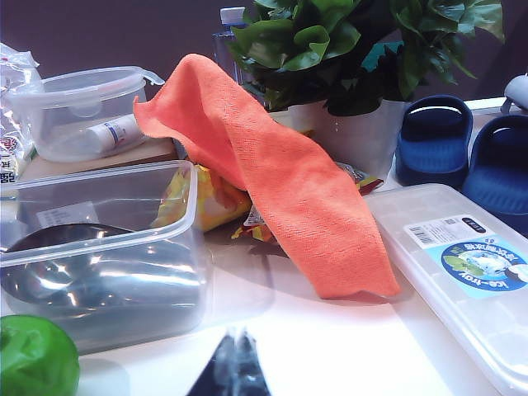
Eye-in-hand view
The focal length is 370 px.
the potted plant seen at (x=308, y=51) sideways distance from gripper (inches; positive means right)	1.5
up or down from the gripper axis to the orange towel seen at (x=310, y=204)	down
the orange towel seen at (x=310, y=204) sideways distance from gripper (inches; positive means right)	1.6
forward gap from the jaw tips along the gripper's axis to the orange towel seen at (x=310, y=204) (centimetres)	21.6
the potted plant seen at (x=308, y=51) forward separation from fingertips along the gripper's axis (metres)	0.295
